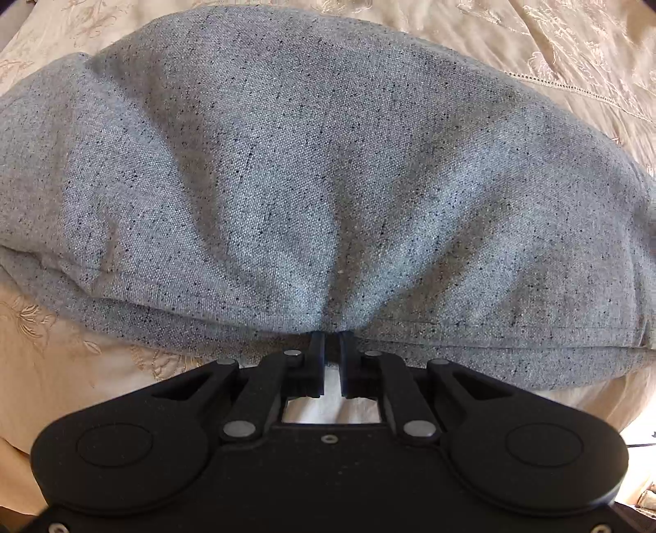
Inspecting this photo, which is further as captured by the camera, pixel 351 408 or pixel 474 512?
pixel 351 408

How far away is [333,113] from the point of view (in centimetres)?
14.5

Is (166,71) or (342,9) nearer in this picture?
(166,71)

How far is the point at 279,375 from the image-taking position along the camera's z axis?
0.287ft

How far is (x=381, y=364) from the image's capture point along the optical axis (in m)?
0.095

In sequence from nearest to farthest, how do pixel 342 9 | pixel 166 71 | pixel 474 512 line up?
1. pixel 474 512
2. pixel 166 71
3. pixel 342 9

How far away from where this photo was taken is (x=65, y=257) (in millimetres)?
125

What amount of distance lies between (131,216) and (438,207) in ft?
0.517

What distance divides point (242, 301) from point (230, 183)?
0.187 ft

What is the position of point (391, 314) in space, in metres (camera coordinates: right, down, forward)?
(0.031, 0.022, 0.146)

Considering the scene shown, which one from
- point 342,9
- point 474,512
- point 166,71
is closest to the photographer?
point 474,512

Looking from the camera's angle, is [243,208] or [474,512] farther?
[243,208]

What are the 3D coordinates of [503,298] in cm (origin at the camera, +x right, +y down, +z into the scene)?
(9.7, 1.6, 14.8)

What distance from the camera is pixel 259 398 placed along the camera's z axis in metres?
0.072

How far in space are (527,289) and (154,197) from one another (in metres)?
0.209

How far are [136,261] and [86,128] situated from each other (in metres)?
0.090

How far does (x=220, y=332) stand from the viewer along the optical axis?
0.140 metres

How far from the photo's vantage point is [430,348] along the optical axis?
143 millimetres

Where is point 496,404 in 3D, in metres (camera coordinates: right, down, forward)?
(0.042, 0.034, 0.063)

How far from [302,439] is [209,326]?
0.321 ft

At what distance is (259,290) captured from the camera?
14.1 centimetres

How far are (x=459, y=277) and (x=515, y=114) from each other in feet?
0.363

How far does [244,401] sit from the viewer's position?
0.070 metres
